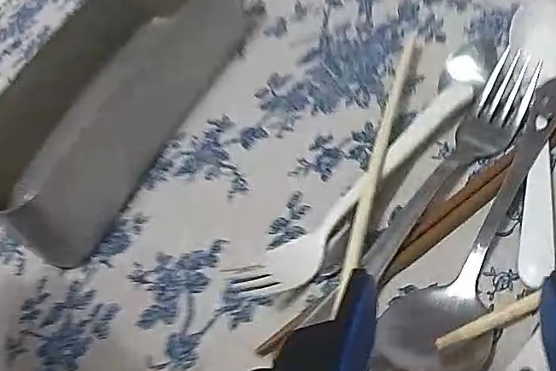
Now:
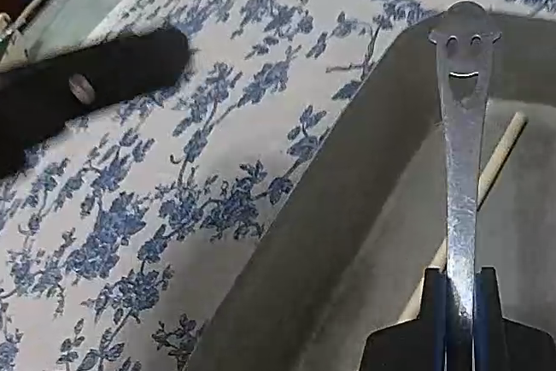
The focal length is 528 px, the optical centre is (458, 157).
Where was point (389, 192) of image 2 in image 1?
[102, 67]
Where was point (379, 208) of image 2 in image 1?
[94, 74]
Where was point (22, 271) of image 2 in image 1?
out of view
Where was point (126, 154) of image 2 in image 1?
out of view
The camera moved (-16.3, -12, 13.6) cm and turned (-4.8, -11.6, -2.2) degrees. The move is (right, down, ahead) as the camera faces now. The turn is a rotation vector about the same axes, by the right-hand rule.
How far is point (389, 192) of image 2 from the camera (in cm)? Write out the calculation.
Same point in image 1: (102, 67)
Lens distortion: too large to triangulate
Estimated depth: about 22.7 cm
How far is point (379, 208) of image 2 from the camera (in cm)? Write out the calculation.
Same point in image 1: (94, 74)
Lens distortion: too large to triangulate
Estimated depth: about 22.3 cm
